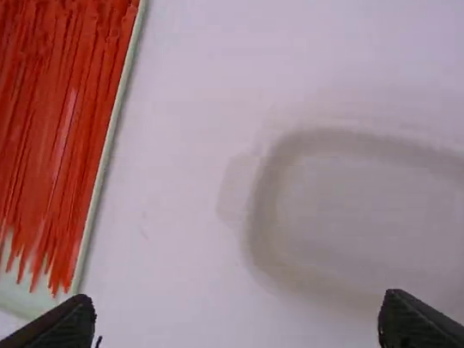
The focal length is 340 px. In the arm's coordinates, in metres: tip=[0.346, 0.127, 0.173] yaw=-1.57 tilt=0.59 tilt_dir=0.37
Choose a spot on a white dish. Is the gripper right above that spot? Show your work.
White dish: pixel (372, 217)
Where the gripper would land: (295, 248)
Error right in the image ≈ 0.065 m
Error up in the image ≈ 0.027 m
Image right, in the arm's axes = (cos(yaw), sin(yaw)) = (cos(-1.57), sin(-1.57)) = (0.001, -1.000)
Image up, in the arm's axes = (-sin(yaw), cos(yaw)) = (1.000, 0.001)
Move = error right · image right + error up · image up = 0.065 · (0.001, -1.000) + 0.027 · (1.000, 0.001) = (0.027, -0.065) m
New position = tip + move = (0.346, 0.127) + (0.027, -0.065) = (0.373, 0.062) m
Distance to move = √(0.027² + (-0.065)²) = 0.070 m
Lined up (within 0.02 m)? 0.070 ≥ 0.02, so no
